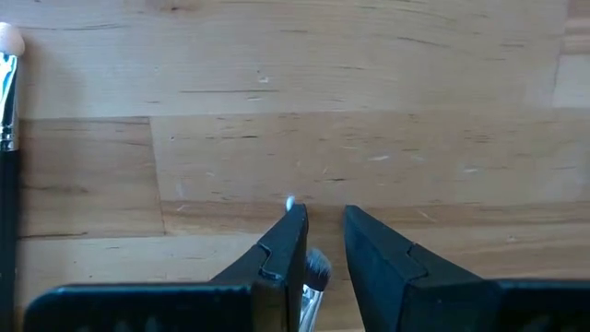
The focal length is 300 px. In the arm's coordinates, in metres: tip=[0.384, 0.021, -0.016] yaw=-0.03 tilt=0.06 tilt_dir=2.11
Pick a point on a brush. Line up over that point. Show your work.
Brush: at (11, 38)
Going straight down, the gripper lands at: (329, 217)
Offset right in the picture ≈ -0.090 m
Offset up in the picture ≈ 0.060 m
Picture right, in the arm's axes = (cos(yaw), sin(yaw)) = (cos(-0.03), sin(-0.03)) = (1.000, -0.030)
Picture up, in the arm's axes = (-sin(yaw), cos(yaw)) = (0.030, 1.000)
Move = offset right × picture right + offset up × picture up = -0.090 × (1.000, -0.030) + 0.060 × (0.030, 1.000) = (-0.088, 0.063) m
New position = tip + move = (0.384, 0.021) + (-0.088, 0.063) = (0.296, 0.084) m
Distance to move = √((-0.088)² + 0.063²) = 0.108 m
Lined up to begin with (within 0.02 m)? 0.108 ≥ 0.02, so no
